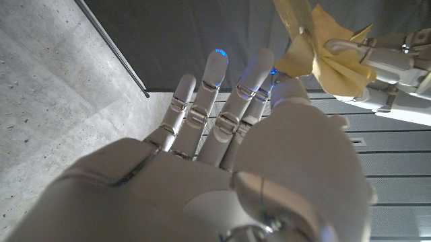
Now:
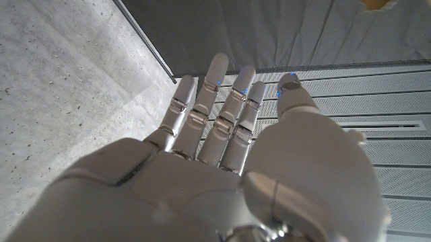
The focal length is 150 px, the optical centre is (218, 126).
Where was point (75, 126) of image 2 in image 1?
[18, 143]
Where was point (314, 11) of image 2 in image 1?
[276, 43]
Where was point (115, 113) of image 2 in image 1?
[74, 127]
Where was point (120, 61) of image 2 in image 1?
[85, 72]
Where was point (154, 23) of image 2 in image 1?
[127, 37]
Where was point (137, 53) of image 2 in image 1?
[106, 64]
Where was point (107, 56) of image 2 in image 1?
[70, 65]
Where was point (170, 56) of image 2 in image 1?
[143, 71]
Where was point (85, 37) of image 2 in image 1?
[44, 43]
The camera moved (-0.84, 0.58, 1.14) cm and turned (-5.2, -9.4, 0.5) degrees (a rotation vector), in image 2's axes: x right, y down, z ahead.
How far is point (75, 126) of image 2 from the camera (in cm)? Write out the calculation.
Match in image 1: (18, 143)
Lens distortion: small
Without the rotation = (18, 143) rotated by (5.2, 9.4, -0.5) degrees = (75, 129)
Parallax in y = 129 − 126 = 3 px, too small to triangulate
Estimated depth ≈ 50.8 cm
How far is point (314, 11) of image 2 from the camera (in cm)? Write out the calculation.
Match in image 1: (276, 43)
Lens distortion: small, but non-square pixels can throw off triangulation
Estimated depth ≈ 53.2 cm
